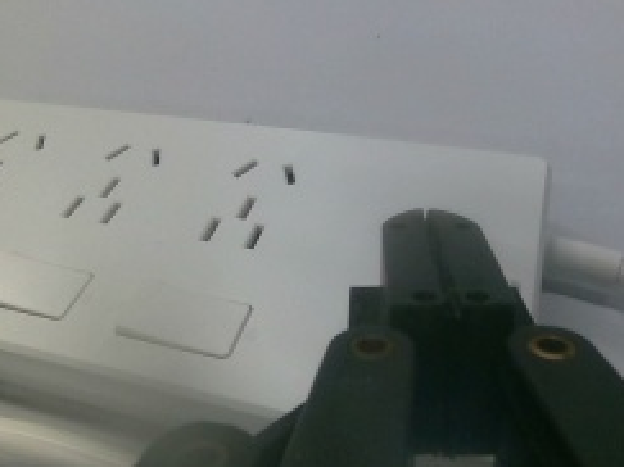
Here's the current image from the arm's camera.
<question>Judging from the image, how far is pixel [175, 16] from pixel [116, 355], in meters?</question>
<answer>0.213 meters</answer>
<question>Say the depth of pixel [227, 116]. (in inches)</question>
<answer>8.9 inches</answer>
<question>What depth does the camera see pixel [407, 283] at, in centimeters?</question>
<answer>8.2 centimeters</answer>
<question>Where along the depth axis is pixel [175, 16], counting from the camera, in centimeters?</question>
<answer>29.1 centimeters</answer>
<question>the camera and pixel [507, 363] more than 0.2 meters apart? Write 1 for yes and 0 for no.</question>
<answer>0</answer>
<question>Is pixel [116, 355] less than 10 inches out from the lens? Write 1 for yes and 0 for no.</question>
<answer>1</answer>
